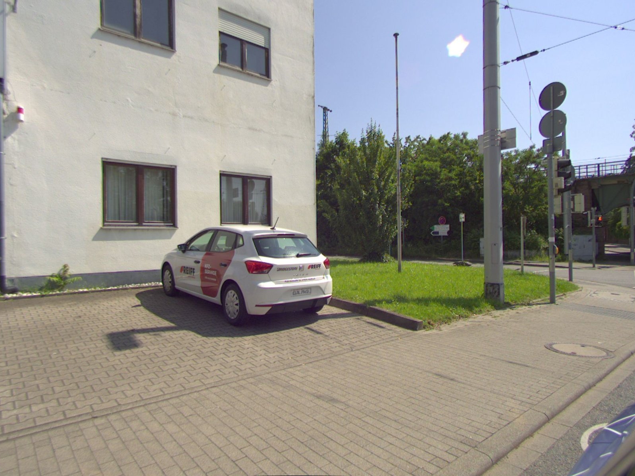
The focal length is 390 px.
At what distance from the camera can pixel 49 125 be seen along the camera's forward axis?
7.77 m

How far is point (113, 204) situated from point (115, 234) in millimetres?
797

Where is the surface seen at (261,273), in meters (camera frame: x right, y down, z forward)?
(-0.80, 0.49, 5.61)

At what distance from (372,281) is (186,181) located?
5142 millimetres

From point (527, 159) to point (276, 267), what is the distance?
26.7 meters

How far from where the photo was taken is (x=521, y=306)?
320 inches

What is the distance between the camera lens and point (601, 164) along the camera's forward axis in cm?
2920

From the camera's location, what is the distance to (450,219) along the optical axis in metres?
30.0

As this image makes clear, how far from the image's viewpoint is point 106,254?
8480 mm

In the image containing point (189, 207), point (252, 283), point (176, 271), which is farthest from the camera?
point (189, 207)

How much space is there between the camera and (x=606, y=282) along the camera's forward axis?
1407 centimetres

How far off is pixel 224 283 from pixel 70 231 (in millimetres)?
4224

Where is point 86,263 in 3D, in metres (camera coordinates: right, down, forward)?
(-4.94, 0.53, 8.21)

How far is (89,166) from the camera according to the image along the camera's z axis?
827cm

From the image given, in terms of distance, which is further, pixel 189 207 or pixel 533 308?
pixel 189 207

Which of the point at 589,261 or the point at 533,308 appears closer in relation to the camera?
the point at 533,308

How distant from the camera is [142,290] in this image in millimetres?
8119

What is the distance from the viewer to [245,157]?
1087 cm

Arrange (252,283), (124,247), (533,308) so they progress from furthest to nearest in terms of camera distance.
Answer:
(124,247), (533,308), (252,283)

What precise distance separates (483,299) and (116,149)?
27.7 ft

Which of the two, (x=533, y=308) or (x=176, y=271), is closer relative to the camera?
(x=176, y=271)

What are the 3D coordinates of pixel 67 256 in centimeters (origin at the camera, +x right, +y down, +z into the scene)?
(-519, 38, 798)

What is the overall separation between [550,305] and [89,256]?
9.73 m
